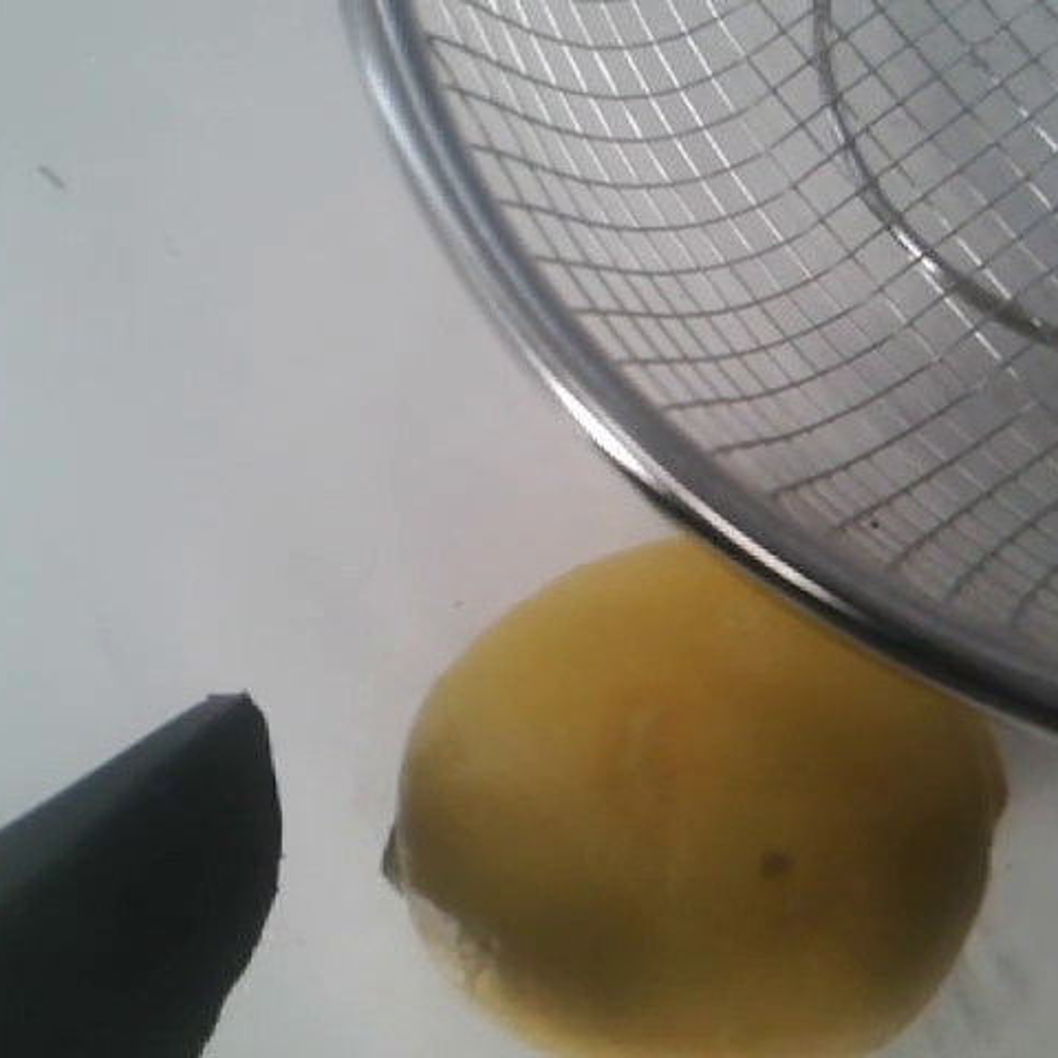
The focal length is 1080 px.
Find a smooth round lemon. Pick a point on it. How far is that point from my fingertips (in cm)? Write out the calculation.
Where the fingertips would meet: pixel (689, 769), depth ≈ 12.0 cm
Smooth round lemon: pixel (693, 832), depth ≈ 10.2 cm
Forward = object depth - fingertip depth = 10.2 - 12.0 = -1.8 cm
Right of the fingertips ≈ 0.0 cm
Down from the fingertips ≈ 0.1 cm
Straight-line distance = √(forward² + right² + down²) = √((-1.8)² + 0.0² + 0.1²) = 1.8 cm
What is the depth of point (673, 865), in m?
0.102
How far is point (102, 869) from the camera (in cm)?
8.7
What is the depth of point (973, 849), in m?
0.110
